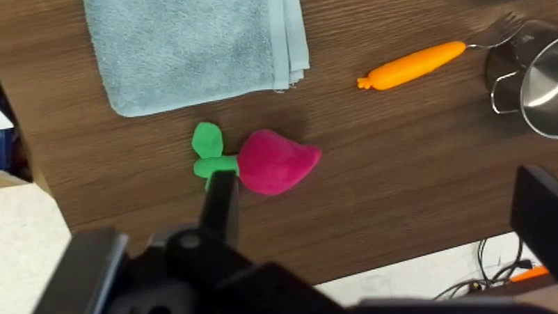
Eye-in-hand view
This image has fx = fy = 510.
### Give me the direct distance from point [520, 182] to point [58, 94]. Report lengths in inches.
15.6 inches

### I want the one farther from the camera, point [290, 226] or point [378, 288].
point [378, 288]

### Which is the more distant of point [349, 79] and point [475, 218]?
point [475, 218]

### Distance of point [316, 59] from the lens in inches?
17.7 inches

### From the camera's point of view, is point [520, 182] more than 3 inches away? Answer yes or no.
yes

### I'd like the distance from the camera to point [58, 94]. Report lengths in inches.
17.5 inches

